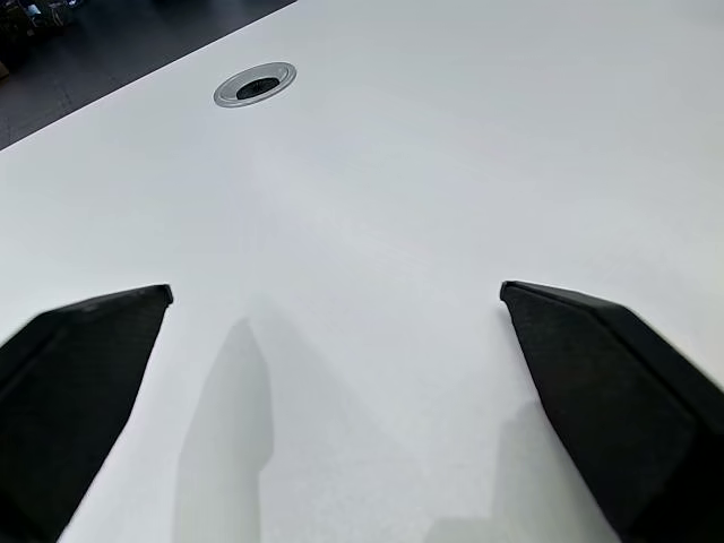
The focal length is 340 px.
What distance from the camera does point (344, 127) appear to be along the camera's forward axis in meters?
0.213

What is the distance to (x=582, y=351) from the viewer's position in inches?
2.62

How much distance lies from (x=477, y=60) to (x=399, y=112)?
0.245 ft

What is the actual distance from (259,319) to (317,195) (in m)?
0.076

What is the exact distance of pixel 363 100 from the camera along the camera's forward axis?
0.756 feet

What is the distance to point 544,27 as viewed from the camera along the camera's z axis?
24.1 cm

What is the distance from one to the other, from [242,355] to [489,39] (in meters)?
0.278

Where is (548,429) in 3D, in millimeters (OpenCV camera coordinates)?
(47, 35, 85)

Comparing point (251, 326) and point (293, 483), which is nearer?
point (293, 483)

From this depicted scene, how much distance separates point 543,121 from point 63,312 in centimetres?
20.1

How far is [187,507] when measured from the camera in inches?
3.63

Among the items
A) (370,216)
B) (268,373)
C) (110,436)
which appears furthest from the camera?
(370,216)

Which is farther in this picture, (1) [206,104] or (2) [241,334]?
(1) [206,104]

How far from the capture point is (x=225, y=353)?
0.123 meters

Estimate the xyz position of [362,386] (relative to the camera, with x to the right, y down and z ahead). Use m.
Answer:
(0.001, 0.030, 0.104)

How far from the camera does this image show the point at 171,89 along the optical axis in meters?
0.321

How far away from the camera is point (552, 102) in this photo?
0.590 feet

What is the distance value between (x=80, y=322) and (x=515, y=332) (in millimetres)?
106

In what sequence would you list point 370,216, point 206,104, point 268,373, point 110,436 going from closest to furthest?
point 110,436
point 268,373
point 370,216
point 206,104

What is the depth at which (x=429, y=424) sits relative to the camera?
9.3 cm

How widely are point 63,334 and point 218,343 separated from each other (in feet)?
0.219

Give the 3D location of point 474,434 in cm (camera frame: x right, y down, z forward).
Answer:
(3.0, 3.8, 8.9)

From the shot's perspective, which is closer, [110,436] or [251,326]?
[110,436]
